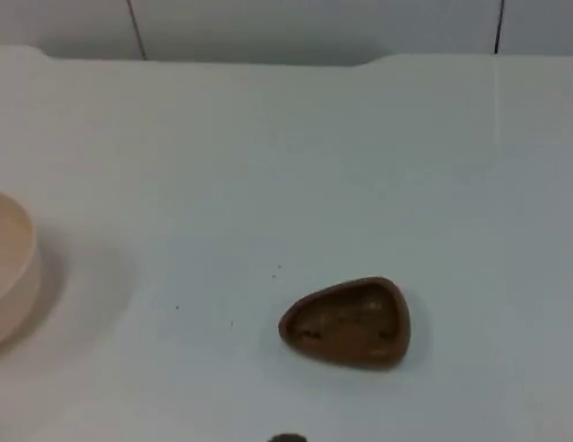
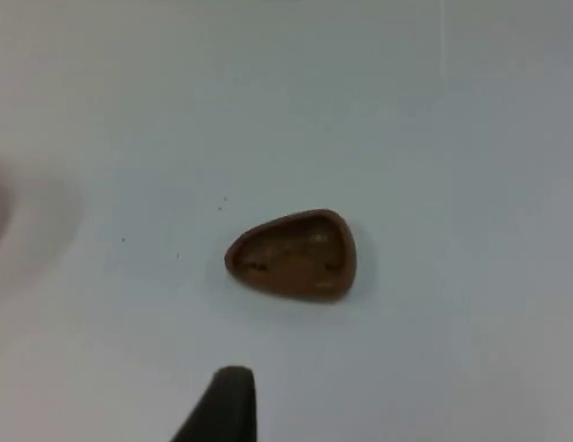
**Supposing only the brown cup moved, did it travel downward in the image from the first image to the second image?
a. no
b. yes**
a

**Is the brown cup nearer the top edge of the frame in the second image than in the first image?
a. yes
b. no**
a

